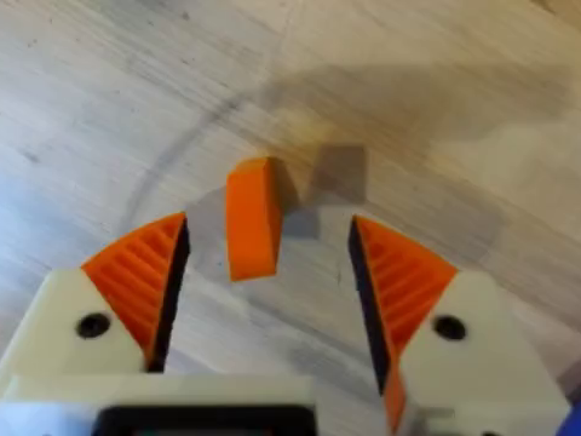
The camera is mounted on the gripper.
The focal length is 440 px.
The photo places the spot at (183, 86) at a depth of 252 millimetres.
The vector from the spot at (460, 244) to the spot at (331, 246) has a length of 77 millimetres.
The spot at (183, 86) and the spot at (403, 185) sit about 141 millimetres from each other.
